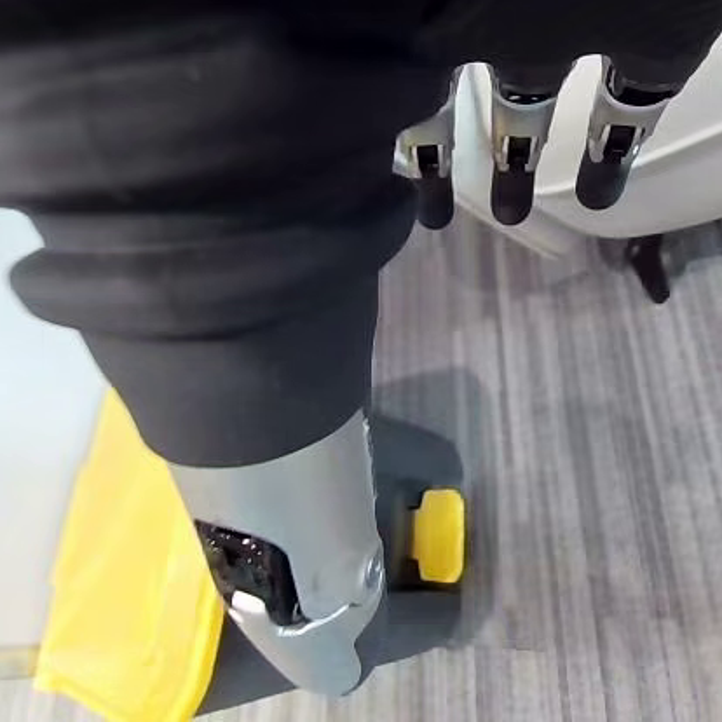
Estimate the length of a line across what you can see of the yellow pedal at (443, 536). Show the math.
Real size ≈ 7.5 cm
Edges: (412, 536), (464, 536)
Size in the image = 464 − 412 = 52 px
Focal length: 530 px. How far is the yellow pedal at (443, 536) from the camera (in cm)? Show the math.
Depth = focal length × real size / size in the image = 530 × 7.5 / 52 = 76.4 cm
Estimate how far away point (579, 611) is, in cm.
63.1
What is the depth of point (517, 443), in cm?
76.8
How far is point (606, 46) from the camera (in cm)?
8.1
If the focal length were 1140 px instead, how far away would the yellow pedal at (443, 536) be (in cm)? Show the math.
Depth = focal length × real size / size in the image = 1140 × 7.5 / 52 = 164.4 cm
